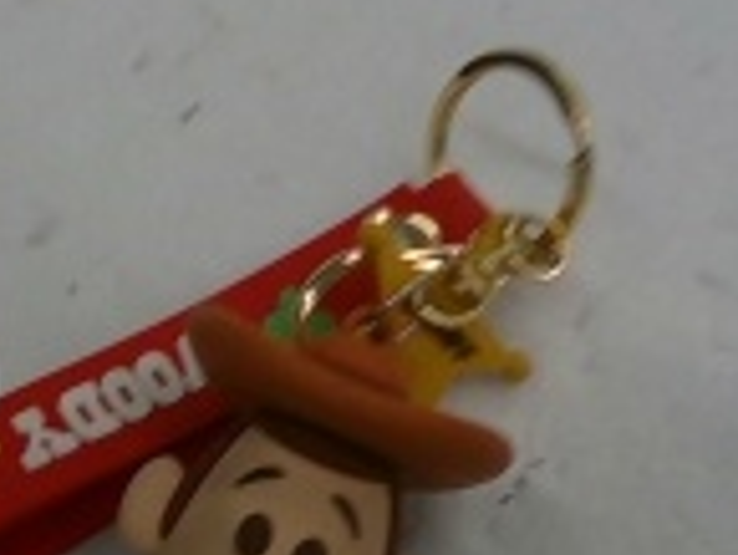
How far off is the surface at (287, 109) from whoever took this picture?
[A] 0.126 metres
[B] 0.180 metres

B

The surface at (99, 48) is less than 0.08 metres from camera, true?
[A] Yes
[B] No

B

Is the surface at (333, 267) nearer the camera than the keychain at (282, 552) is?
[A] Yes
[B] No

B

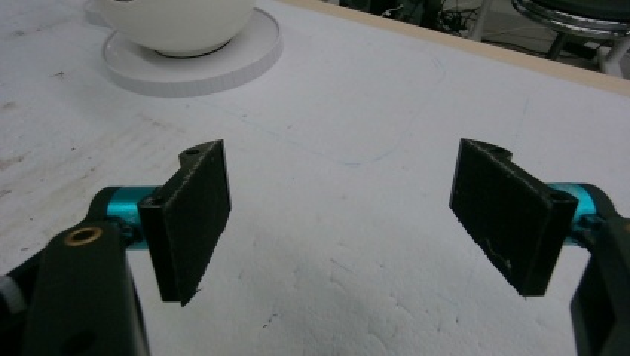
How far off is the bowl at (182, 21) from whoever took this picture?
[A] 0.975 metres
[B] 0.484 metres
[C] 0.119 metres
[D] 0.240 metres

D

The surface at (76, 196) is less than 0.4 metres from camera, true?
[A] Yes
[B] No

A

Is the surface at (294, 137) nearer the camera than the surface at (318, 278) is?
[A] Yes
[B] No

B

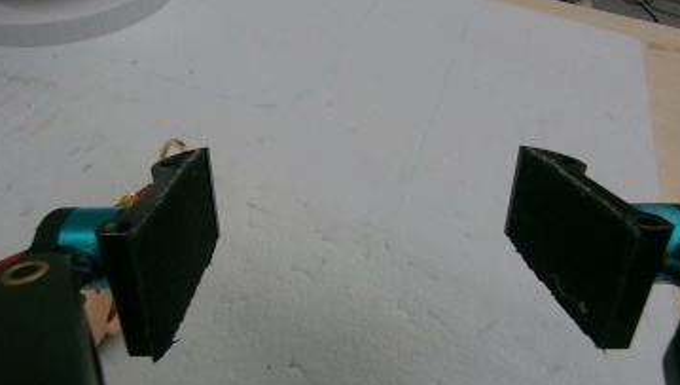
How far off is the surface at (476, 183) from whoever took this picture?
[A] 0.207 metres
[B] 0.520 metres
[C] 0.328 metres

A

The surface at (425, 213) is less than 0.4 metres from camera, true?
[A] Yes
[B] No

A

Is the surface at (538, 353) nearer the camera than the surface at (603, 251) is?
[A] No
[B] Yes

A

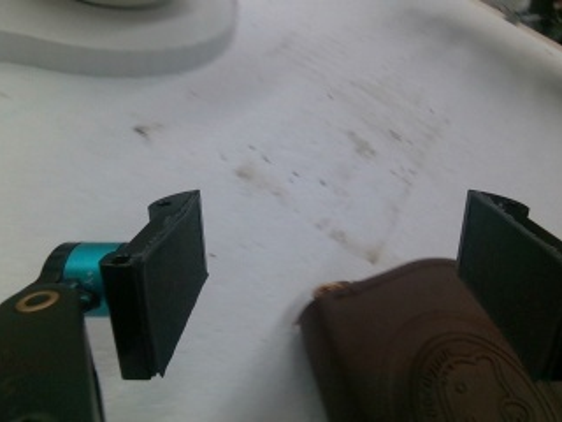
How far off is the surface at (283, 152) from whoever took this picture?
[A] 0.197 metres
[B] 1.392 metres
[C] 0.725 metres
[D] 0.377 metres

A

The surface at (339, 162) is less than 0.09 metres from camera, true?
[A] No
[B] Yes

A

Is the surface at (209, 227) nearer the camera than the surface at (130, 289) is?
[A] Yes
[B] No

B

